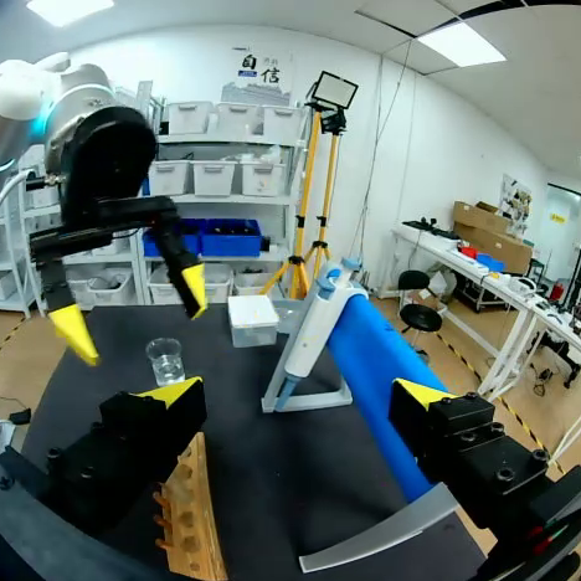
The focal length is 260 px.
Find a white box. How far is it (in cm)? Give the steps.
Pixel: (251, 313)
Opposite edges: (232, 322), (277, 318)
Apparent size = sqrt((277 - 232)^2 + (322 - 318)^2) = 45 px
True size: about 10.2 cm
Depth = focal length * true size / apparent size = 260 * 10.2 / 45 = 58.9 cm
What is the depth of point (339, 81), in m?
1.22
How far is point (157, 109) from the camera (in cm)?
149.8
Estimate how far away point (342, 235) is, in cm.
255.8
